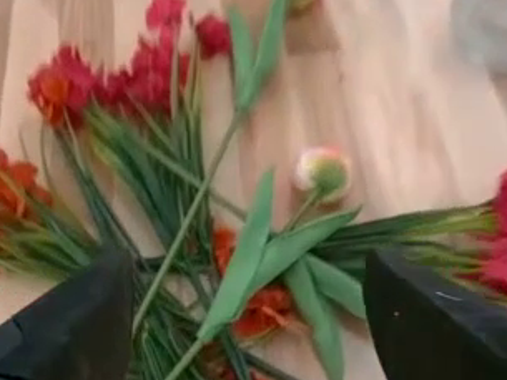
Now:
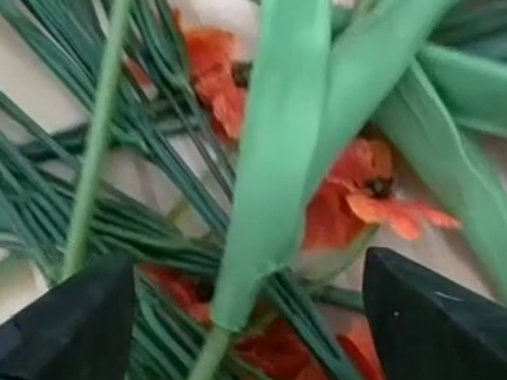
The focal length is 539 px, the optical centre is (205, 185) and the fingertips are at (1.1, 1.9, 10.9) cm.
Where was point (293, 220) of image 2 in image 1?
[240, 308]
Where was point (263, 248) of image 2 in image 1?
[222, 314]
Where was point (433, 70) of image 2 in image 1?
[309, 264]
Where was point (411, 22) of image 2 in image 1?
[299, 242]
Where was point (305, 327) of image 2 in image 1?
[233, 359]
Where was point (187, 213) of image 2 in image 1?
[197, 307]
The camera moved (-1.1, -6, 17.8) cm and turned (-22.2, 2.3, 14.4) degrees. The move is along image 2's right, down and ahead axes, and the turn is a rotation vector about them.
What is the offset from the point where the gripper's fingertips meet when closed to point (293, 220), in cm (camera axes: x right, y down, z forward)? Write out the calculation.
Same point in image 1: (240, 308)
Lens distortion: small
With the camera's turn undone = (240, 308) rotated by (22.2, -2.3, -14.4) degrees = (221, 89)
Disparity in y = 89 − 220 = -131 px
Pixels from centre = 89 − 185 = -96 px
Depth = (focal length × move down − pixels from centre × move ahead) ÷ disparity = (539 × (-6) − (-96) × 17.8) ÷ (-131) = (-3234 − (-1708.8)) ÷ (-131) = -1525.2 ÷ (-131) = 11.6 cm
Right of the camera = (x − centre x) × depth ÷ focal length = (293 − 205) × 11.6 ÷ 539 = 1.9 cm
Down from the camera = (y − centre y) × depth ÷ focal length = (220 − 185) × 11.6 ÷ 539 = 0.8 cm
Offset = (right, down, depth) − fingertips = (1.9, 0.8, 11.6) − (1.1, 1.9, 10.9) = (0.8, -1.1, 0.7) cm
Between the fingers? maybe
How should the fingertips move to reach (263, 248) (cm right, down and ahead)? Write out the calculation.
Same point in image 1: (222, 314)
Lens distortion: small
With the camera's turn undone = (222, 314) rotated by (22.2, -2.3, -14.4) degrees = (205, 99)
Disparity in y = 99 − 248 = -149 px
Pixels from centre = 99 − 185 = -86 px
Depth = (focal length × move down − pixels from centre × move ahead) ÷ disparity = (539 × (-6) − (-86) × 17.8) ÷ (-149) = (-3234 − (-1530.8)) ÷ (-149) = -1703.2 ÷ (-149) = 11.4 cm
Right of the camera = (x − centre x) × depth ÷ focal length = (263 − 205) × 11.4 ÷ 539 = 1.2 cm
Down from the camera = (y − centre y) × depth ÷ focal length = (248 − 185) × 11.4 ÷ 539 = 1.3 cm
Offset = (right, down, depth) − fingertips = (1.2, 1.3, 11.4) − (1.1, 1.9, 10.9) = (0.1, -0.6, 0.5) cm
Between the fingers? maybe
